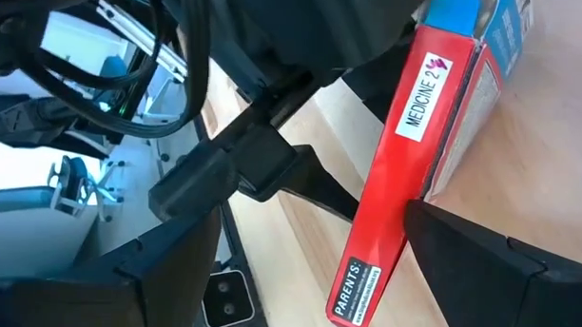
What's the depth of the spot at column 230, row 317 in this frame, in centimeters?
about 24.4 cm
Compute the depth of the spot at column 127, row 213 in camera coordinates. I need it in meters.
about 2.945 m
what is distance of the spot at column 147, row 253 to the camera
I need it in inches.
about 2.6 in
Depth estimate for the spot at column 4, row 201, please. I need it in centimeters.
about 284.1 cm
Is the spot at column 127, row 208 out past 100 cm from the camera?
yes
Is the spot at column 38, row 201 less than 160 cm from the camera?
no
